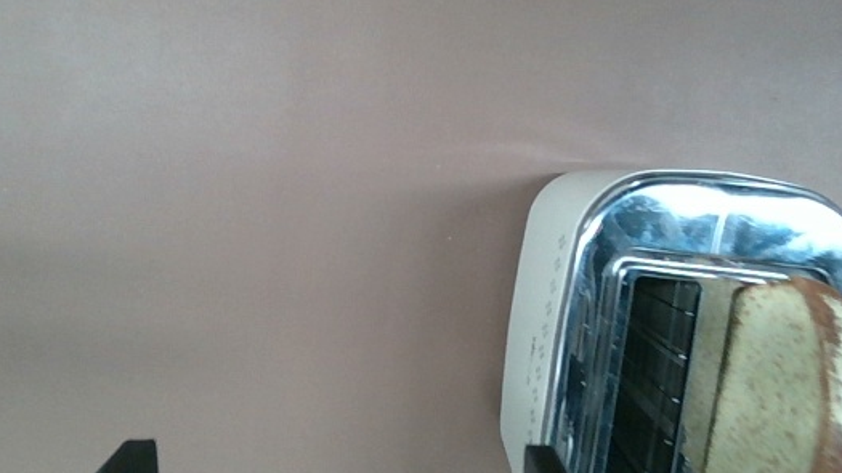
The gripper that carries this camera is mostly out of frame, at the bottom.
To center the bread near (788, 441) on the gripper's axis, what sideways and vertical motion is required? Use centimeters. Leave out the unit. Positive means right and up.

(18.7, -4.4)

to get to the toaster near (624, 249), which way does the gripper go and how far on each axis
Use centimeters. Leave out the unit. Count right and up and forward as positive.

(13.5, 3.2, 16.0)

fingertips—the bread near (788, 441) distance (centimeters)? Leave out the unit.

21.5

